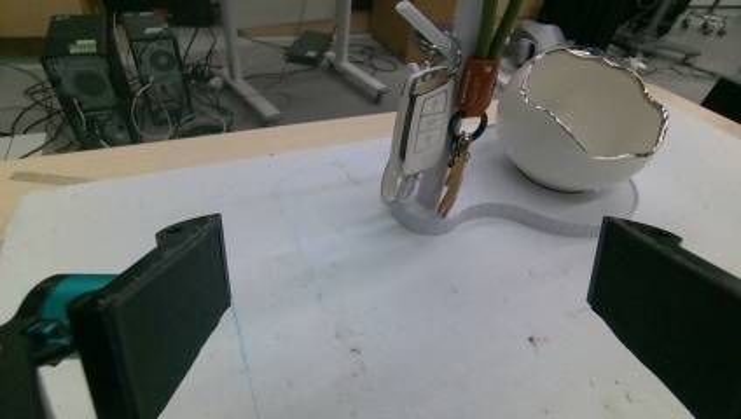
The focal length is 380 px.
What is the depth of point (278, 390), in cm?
20.4
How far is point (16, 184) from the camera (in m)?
0.326
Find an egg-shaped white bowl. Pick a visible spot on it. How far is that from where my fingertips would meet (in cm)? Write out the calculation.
Where the fingertips would meet: pixel (403, 234), depth ~ 11.4 cm
Egg-shaped white bowl: pixel (582, 119), depth ~ 36.7 cm
Ahead = object depth - fingertip depth = 36.7 - 11.4 = 25.3 cm
Right of the fingertips ~ 19.7 cm
Down from the fingertips ~ -9.5 cm
Distance = sqrt(ahead**2 + right**2 + down**2) = sqrt(25.3**2 + 19.7**2 + (-9.5)**2) = 33.4 cm
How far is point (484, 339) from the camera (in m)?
0.239
